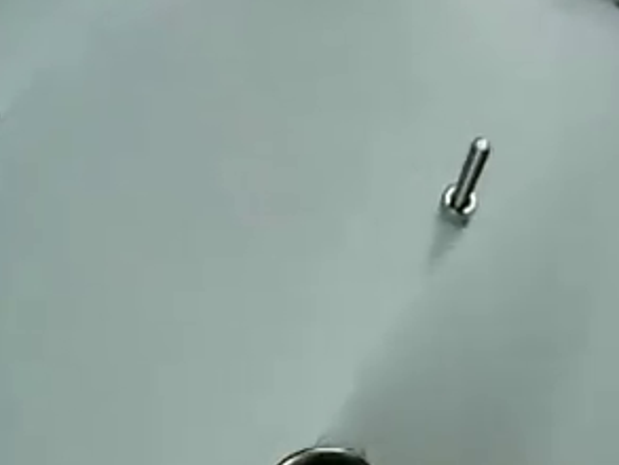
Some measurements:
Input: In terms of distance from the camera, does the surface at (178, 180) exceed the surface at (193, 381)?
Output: Yes
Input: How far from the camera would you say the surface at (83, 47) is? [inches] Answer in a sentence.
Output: It's 14.2 in away.
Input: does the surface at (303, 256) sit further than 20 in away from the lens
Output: No
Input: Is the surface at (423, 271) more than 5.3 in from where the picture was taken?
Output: Yes
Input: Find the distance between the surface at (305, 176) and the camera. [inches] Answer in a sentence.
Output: It's 10.4 in away.
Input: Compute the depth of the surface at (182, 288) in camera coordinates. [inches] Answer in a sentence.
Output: I'd estimate 9.3 in.
